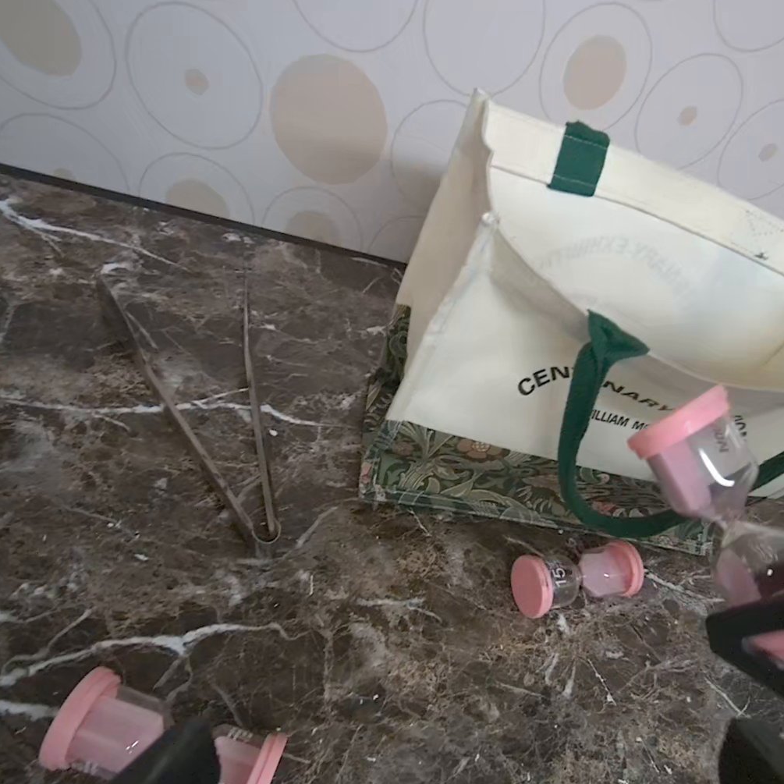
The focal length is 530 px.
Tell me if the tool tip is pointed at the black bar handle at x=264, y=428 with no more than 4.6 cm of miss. I can't find the black bar handle in this picture.
